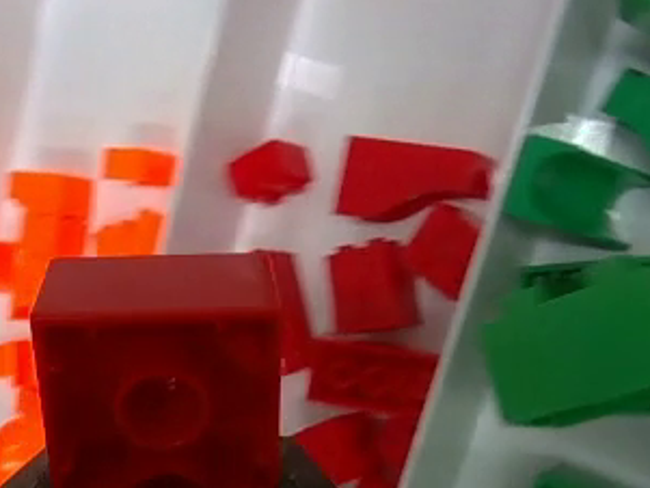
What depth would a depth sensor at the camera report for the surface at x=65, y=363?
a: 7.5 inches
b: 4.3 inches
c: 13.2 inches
b
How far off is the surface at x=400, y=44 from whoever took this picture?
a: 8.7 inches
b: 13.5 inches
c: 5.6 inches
a
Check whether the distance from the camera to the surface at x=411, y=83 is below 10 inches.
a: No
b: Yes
b
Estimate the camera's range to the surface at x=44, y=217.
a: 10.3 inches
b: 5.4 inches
a
